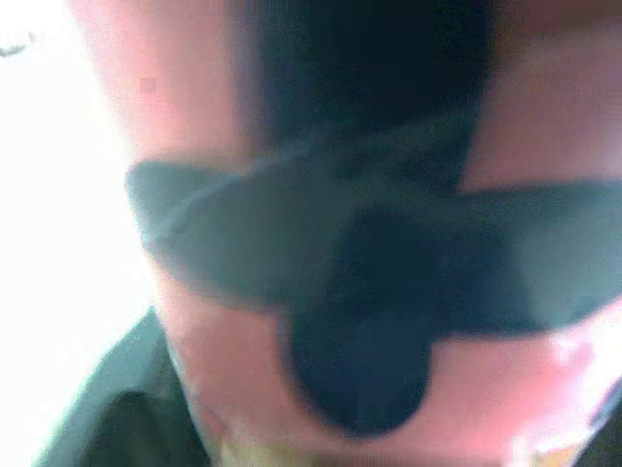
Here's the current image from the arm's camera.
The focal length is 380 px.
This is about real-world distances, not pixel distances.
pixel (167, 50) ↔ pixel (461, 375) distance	3 inches
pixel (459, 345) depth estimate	3 inches
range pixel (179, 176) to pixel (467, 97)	2 inches
